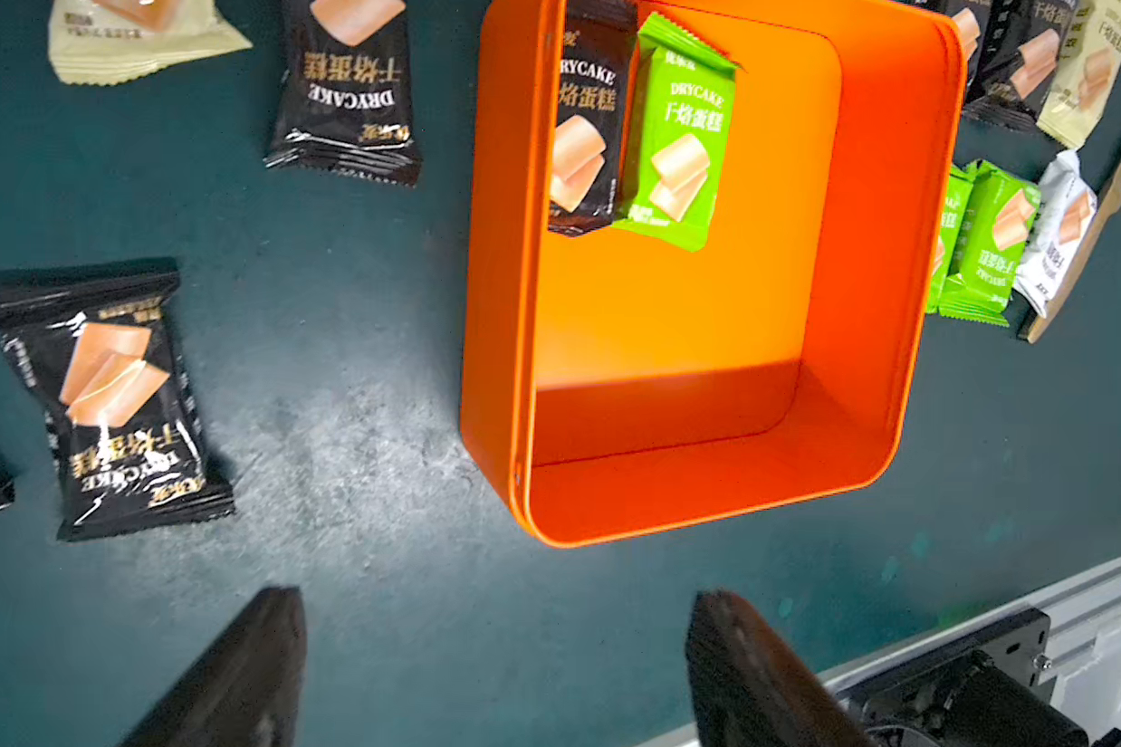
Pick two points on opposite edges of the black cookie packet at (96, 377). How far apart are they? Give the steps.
Physical size ~ 7.9 cm
Opposite edges: (70, 271), (134, 530)
Apparent size = sqrt((134 - 70)**2 + (530 - 271)**2) = 267 px
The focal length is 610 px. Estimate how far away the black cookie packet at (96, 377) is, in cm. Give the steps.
Distance from the camera = focal length * physical size / apparent size = 610 * 7.9 / 267 = 18.0 cm
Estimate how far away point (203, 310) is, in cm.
20.3
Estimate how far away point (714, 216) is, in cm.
27.0
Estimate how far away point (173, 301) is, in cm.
19.9
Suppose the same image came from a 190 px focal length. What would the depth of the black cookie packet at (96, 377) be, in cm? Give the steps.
Distance from the camera = focal length * physical size / apparent size = 190 * 7.9 / 267 = 5.6 cm
